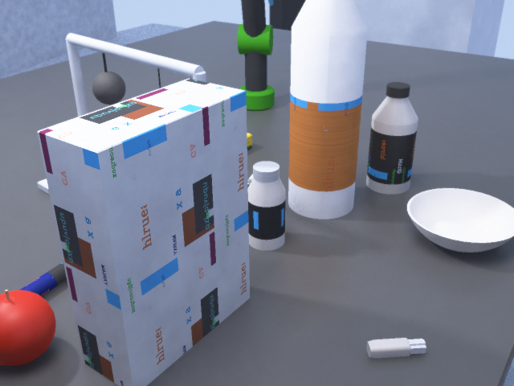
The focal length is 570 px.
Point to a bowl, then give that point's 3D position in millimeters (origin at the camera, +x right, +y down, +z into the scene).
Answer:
[462,219], at (259, 33, 714)

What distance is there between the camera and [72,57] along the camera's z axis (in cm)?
76.6

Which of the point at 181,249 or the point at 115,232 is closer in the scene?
the point at 115,232

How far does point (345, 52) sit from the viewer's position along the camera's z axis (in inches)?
24.88

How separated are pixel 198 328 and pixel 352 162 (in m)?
0.30

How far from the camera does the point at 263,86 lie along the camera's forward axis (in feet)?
3.58

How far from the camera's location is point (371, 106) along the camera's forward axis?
111.4 centimetres

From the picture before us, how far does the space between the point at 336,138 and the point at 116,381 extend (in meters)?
0.37

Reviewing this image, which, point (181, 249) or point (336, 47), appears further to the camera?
point (336, 47)

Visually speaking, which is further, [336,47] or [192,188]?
[336,47]

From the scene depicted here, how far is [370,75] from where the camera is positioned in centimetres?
130.8

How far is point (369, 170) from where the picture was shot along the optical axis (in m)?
0.79

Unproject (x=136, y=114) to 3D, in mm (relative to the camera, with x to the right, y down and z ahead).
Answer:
(-92, -60, 433)

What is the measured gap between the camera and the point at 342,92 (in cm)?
65.3

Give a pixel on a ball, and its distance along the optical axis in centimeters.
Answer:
[108, 88], 72.2 centimeters

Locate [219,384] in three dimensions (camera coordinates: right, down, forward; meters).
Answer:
(-0.032, 0.163, 0.483)

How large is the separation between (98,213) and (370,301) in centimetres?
30.8

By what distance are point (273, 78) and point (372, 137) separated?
564 millimetres

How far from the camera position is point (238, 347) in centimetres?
52.3
